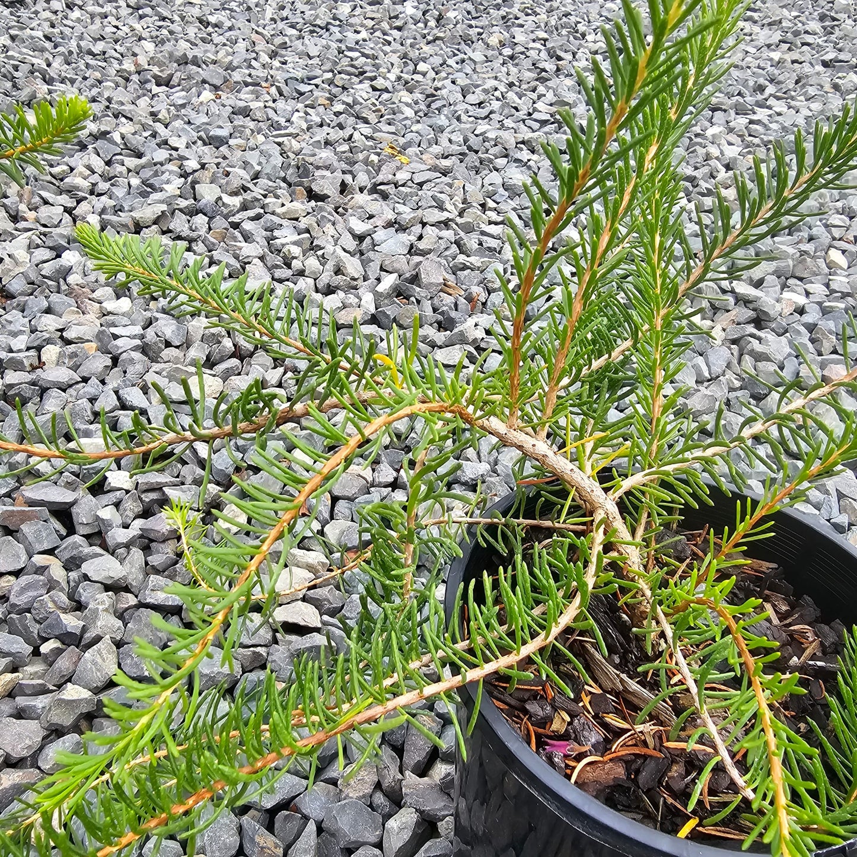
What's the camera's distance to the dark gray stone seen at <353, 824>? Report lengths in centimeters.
Looks like 39.1 cm.
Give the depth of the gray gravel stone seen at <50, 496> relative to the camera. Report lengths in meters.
Approximately 0.492 m.
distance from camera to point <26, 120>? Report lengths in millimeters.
It's 338 mm away.
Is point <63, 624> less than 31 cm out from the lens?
no
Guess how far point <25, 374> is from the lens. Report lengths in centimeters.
Somewhere near 54.7 cm.
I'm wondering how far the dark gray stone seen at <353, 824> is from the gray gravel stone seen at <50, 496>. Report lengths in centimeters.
Around 20.4 cm.
